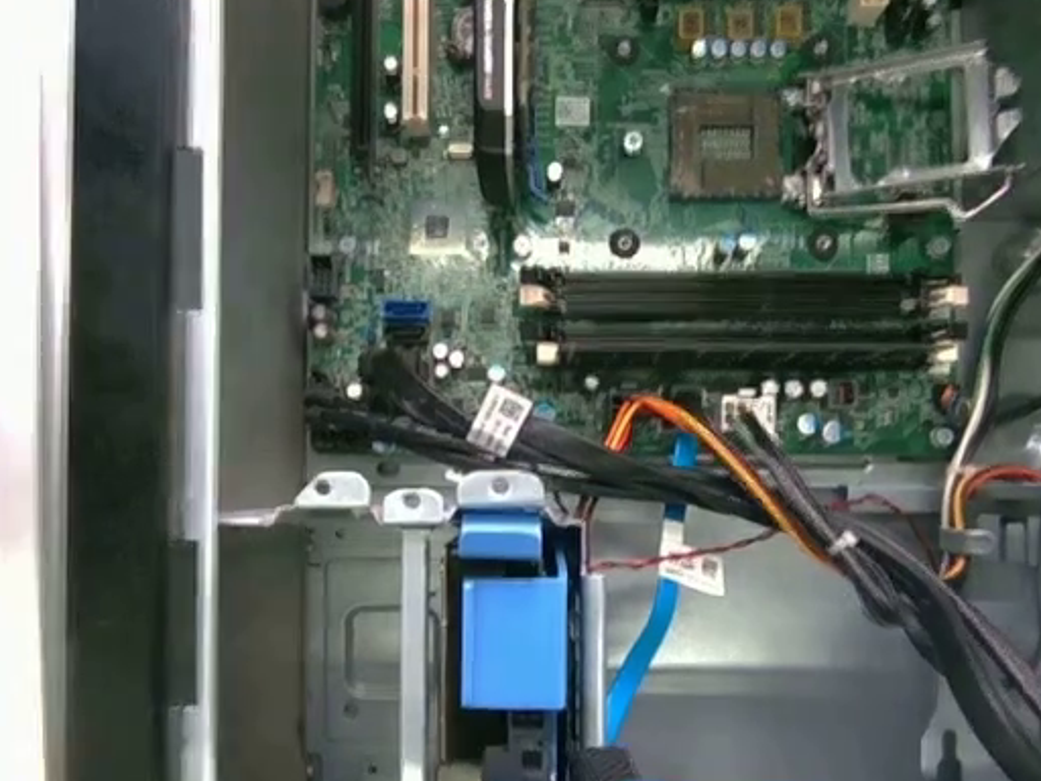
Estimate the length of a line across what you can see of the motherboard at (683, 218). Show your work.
Real span ≈ 24.0 cm
Edge pixels: (312, 218), (950, 218)
Span in pixels = 950 − 312 = 638 px
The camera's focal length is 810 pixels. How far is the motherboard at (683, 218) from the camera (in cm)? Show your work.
Distance from the camera = focal length × real span / span in pixels = 810 × 24.0 / 638 = 30.5 cm
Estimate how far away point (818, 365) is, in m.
0.29
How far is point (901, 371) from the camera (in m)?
0.30
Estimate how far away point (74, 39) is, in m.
0.15
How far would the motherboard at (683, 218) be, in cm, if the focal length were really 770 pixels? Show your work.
Distance from the camera = focal length × real span / span in pixels = 770 × 24.0 / 638 = 29.0 cm
